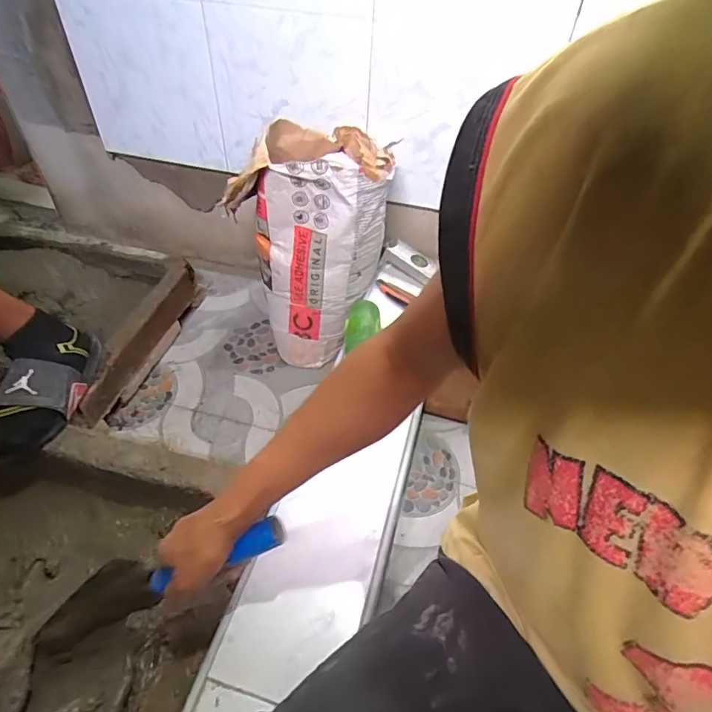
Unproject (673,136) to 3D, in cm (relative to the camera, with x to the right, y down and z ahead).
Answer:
(10.3, -7.1, 15.4)

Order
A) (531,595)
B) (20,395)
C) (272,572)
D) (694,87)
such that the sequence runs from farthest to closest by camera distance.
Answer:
(20,395)
(272,572)
(531,595)
(694,87)

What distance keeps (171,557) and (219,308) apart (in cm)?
67.7

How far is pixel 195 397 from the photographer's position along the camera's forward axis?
0.918 metres

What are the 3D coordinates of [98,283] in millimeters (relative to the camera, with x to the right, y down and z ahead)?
(-554, -157, 1012)

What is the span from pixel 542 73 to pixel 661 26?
43mm

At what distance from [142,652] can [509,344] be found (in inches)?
23.86

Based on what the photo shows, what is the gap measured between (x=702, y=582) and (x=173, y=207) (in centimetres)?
112.8

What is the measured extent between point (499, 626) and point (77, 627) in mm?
475

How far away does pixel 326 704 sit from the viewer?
1.180 feet

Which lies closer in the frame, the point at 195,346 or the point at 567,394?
the point at 567,394

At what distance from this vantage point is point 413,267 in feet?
3.071

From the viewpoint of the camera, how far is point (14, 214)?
126.5 cm

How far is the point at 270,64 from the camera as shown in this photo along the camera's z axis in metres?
0.791

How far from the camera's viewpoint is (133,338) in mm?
870

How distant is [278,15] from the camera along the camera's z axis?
28.52 inches

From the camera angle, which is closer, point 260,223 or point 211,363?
point 260,223

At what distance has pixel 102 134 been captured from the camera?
1004 mm

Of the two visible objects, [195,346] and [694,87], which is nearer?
[694,87]

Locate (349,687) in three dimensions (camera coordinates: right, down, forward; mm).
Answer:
(-5, 255, 367)

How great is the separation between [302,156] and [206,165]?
0.252 m

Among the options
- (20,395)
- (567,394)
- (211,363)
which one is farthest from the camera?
(211,363)

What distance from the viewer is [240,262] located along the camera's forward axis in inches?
45.06
